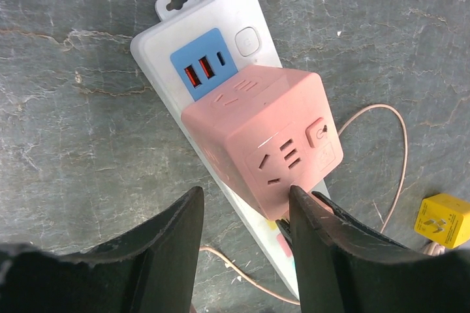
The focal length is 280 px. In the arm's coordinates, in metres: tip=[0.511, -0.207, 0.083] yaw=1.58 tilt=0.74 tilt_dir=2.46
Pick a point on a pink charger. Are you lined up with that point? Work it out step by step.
Pink charger: pixel (260, 123)
Going straight down, the gripper lands at: (244, 192)
Offset right in the image: about -0.001 m
Offset up in the image: about 0.039 m
Image right, in the arm's axes = (cos(yaw), sin(yaw)) = (cos(1.58), sin(1.58)) = (-0.009, 1.000)
Image up, in the arm's axes = (-sin(yaw), cos(yaw)) = (-1.000, -0.009)
Move = offset right * image right + offset up * image up = -0.001 * (-0.009, 1.000) + 0.039 * (-1.000, -0.009) = (-0.039, -0.001) m
Goal = tip + move = (0.511, -0.207) + (-0.039, -0.001) = (0.472, -0.208) m
Distance to move = sqrt((-0.039)^2 + (-0.001)^2) = 0.039 m
Lined up (within 0.02 m)? 0.039 >= 0.02, so no
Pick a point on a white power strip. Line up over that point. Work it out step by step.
White power strip: pixel (230, 15)
Going straight down, the gripper lands at: (244, 192)
Offset right in the image: about 0.015 m, after correcting for the viewing angle (in raw pixels, the point is left of the landing spot)
Offset up in the image: about 0.090 m
Image right, in the arm's axes = (cos(yaw), sin(yaw)) = (cos(1.58), sin(1.58)) = (-0.009, 1.000)
Image up, in the arm's axes = (-sin(yaw), cos(yaw)) = (-1.000, -0.009)
Move = offset right * image right + offset up * image up = 0.015 * (-0.009, 1.000) + 0.090 * (-1.000, -0.009) = (-0.090, 0.014) m
Goal = tip + move = (0.511, -0.207) + (-0.090, 0.014) = (0.421, -0.193) m
Distance to move = sqrt((-0.090)^2 + 0.014^2) = 0.091 m
Lined up before the move (within 0.02 m)? 0.091 >= 0.02, so no
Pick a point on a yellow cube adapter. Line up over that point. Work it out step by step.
Yellow cube adapter: pixel (448, 215)
Going straight down, the gripper lands at: (244, 192)
Offset right in the image: about 0.370 m
Offset up in the image: about -0.151 m
Image right, in the arm's axes = (cos(yaw), sin(yaw)) = (cos(1.58), sin(1.58)) = (-0.009, 1.000)
Image up, in the arm's axes = (-sin(yaw), cos(yaw)) = (-1.000, -0.009)
Move = offset right * image right + offset up * image up = 0.370 * (-0.009, 1.000) + (-0.151) * (-1.000, -0.009) = (0.148, 0.371) m
Goal = tip + move = (0.511, -0.207) + (0.148, 0.371) = (0.659, 0.164) m
Distance to move = sqrt(0.148^2 + 0.371^2) = 0.399 m
Lined up before the move (within 0.02 m)? 0.399 >= 0.02, so no
